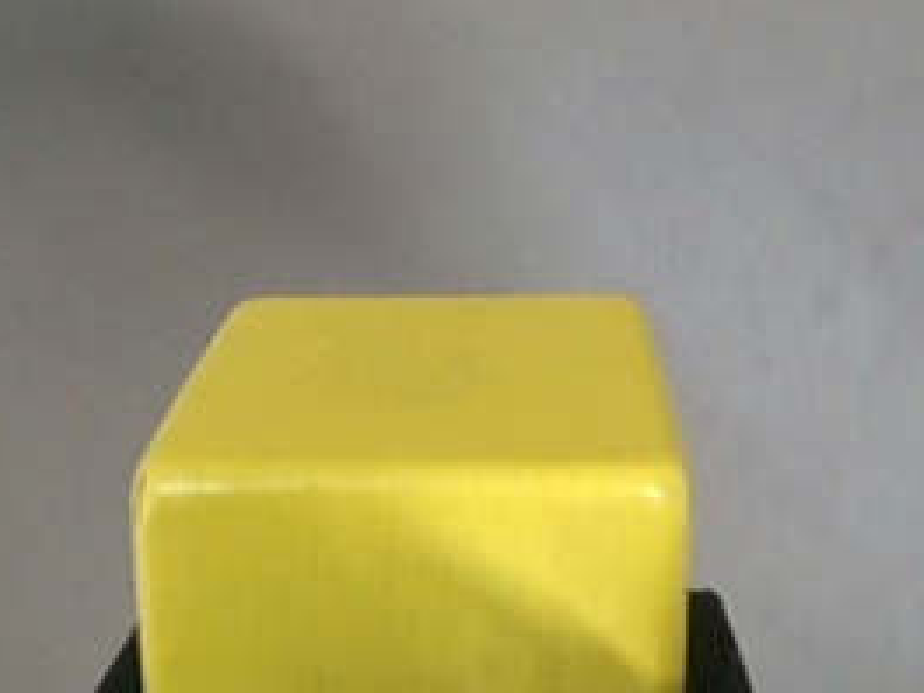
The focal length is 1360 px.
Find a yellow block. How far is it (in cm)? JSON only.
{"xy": [411, 509], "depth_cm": 12.0}
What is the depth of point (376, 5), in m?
0.375
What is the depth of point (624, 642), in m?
0.123
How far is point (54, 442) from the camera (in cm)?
37.5
